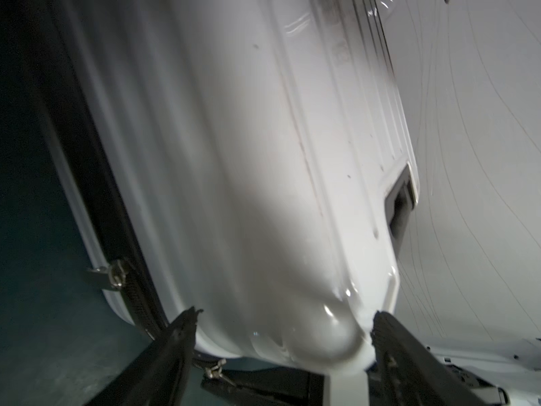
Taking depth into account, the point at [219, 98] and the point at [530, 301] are 87 cm apart.
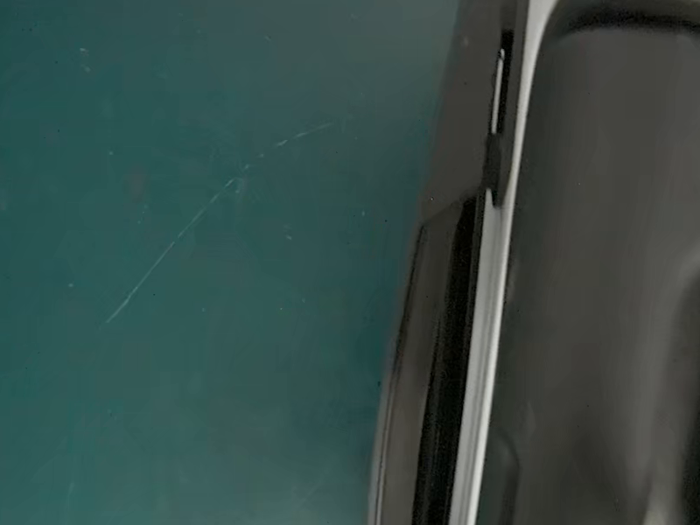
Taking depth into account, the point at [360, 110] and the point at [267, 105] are 4 cm apart.
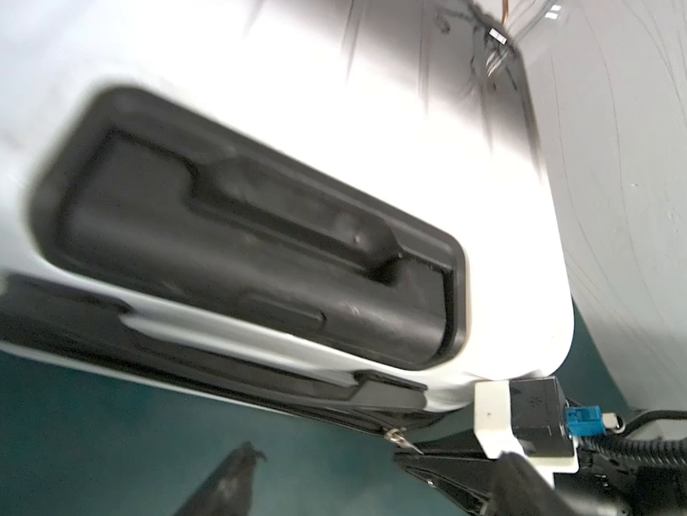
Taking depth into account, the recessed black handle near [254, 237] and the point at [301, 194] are 3 cm apart.
